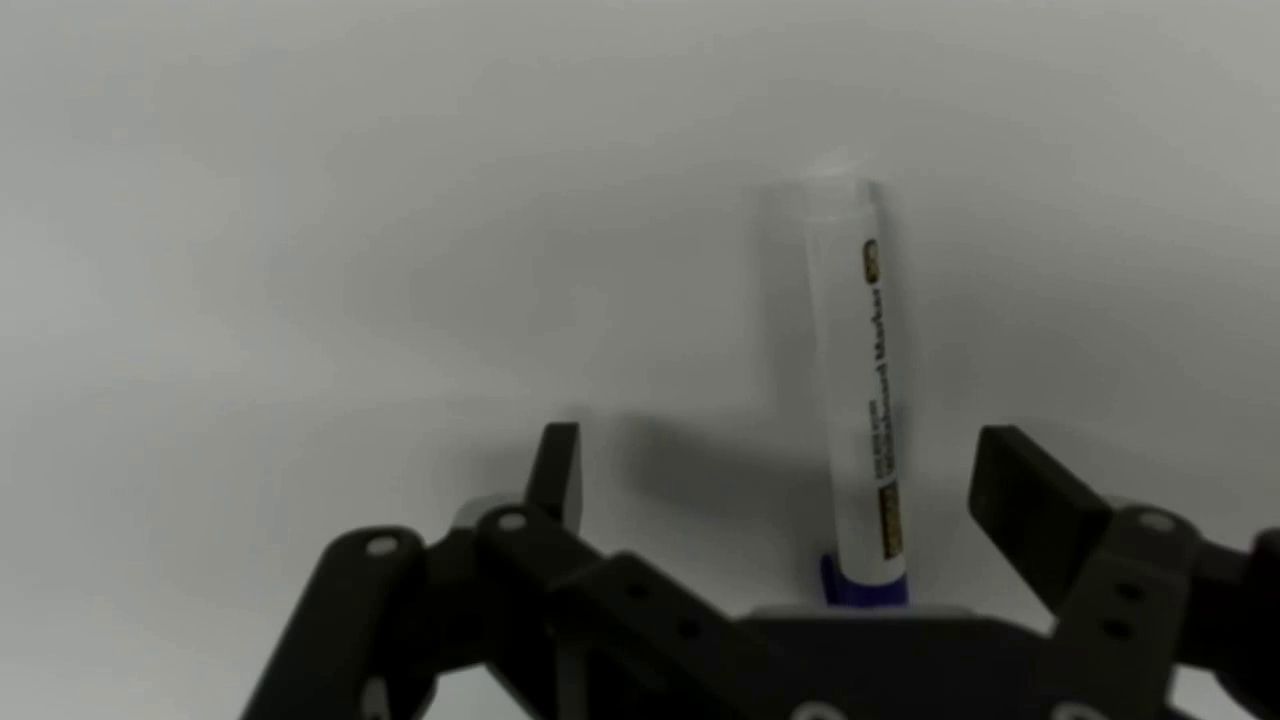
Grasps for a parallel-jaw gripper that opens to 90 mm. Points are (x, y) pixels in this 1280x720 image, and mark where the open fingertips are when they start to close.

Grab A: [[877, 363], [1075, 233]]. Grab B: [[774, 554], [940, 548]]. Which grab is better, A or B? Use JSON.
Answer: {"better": "B", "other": "finger_hits_object"}

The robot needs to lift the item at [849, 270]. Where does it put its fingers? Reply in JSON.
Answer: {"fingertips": [[774, 412], [933, 400]]}

